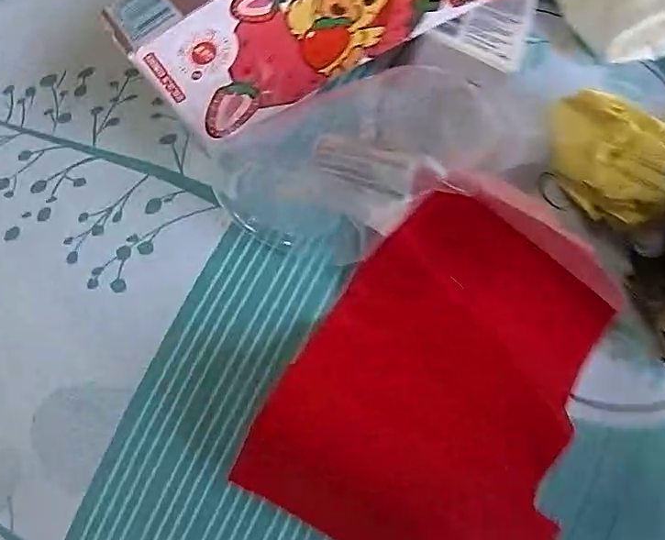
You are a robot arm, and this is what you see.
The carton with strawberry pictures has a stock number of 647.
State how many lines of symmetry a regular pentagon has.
A regular pentagon has five lines of symmetry.
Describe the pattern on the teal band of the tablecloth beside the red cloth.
Thin, pale parallel stripes
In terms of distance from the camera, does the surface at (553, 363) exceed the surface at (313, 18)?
Yes
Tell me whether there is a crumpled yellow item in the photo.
Yes, there is a crumpled yellow item on the right side.
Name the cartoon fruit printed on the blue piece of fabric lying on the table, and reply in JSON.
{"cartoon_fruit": null, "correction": "The piece of fabric is red, not blue, and it is plain with no cartoon fruit printed on it."}
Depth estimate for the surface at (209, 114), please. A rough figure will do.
152mm
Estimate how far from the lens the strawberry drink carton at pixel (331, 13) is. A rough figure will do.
148mm
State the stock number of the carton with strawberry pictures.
647
